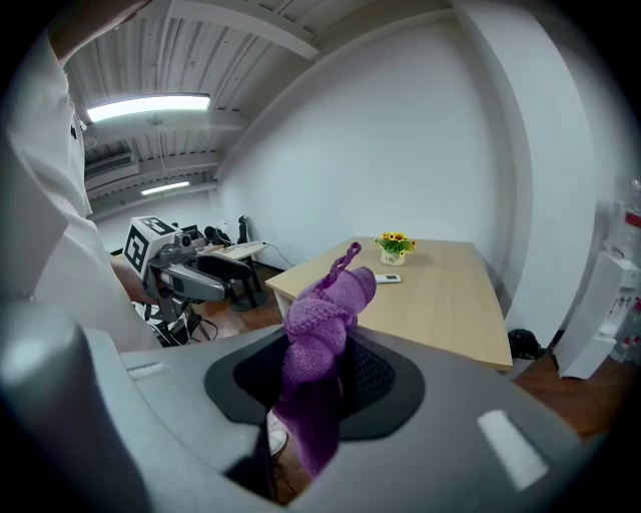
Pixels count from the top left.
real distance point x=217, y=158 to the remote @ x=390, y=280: 4261 millimeters
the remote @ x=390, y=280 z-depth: 577 millimeters
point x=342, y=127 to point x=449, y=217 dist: 1134 millimeters
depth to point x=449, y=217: 843 millimeters
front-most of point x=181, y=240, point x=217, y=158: Point x=181, y=240
